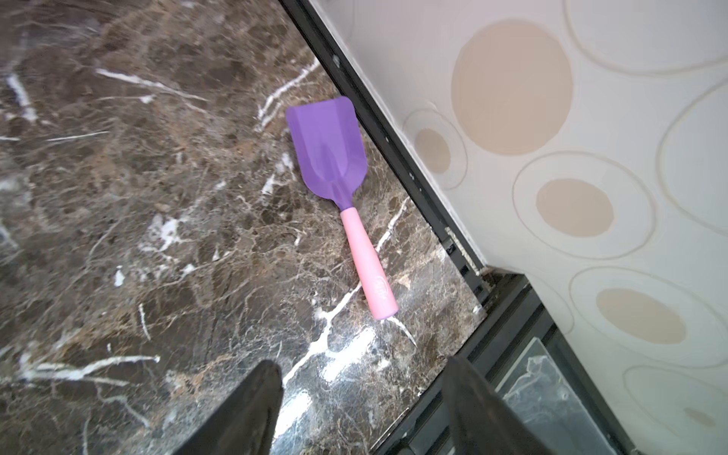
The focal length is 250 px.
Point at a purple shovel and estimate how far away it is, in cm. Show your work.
Position in the image: (322, 124)
Opposite edges: (317, 103), (370, 311)
Apparent span = sqrt((370 - 317)^2 + (311 - 103)^2) = 215 px
Real span: about 18.8 cm
Distance from the camera = focal length * real span / apparent span = 250 * 18.8 / 215 = 21.9 cm
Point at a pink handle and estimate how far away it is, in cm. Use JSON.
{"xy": [377, 291], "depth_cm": 23.0}
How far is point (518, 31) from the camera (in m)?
0.19
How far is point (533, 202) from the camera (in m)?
0.25
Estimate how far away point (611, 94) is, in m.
0.17
